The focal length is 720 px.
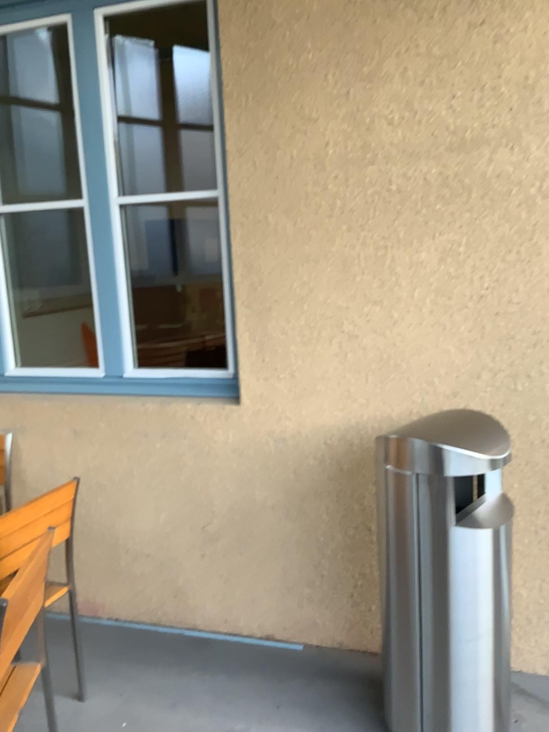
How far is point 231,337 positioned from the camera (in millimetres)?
2814

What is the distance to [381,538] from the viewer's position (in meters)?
2.32

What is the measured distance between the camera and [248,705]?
2533 mm

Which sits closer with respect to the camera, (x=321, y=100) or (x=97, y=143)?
(x=321, y=100)

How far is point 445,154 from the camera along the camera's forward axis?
243 cm

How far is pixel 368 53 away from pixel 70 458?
2.01 meters

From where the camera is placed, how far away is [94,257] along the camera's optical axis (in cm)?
306

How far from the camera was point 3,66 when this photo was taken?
14.5ft

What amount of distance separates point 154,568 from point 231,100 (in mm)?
1940

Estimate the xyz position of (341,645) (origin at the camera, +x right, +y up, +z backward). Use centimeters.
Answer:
(27, -112, -287)

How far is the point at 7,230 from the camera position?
180 inches

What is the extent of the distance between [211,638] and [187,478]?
68 centimetres

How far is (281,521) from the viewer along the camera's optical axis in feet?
9.38

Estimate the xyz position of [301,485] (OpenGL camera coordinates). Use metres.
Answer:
(0.11, -0.47, -2.81)

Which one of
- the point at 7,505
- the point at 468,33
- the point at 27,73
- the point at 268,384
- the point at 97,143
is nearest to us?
the point at 468,33

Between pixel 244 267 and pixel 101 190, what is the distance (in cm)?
77

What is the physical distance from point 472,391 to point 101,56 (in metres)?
2.00

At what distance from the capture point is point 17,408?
10.4 ft

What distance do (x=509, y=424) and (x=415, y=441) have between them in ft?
2.00

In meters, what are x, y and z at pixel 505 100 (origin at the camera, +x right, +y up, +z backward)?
(0.75, 0.86, -2.34)

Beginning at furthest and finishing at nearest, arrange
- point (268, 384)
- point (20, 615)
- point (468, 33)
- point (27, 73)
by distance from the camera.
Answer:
point (27, 73)
point (268, 384)
point (468, 33)
point (20, 615)

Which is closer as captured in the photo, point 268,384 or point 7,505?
point 268,384

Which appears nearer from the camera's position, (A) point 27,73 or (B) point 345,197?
(B) point 345,197
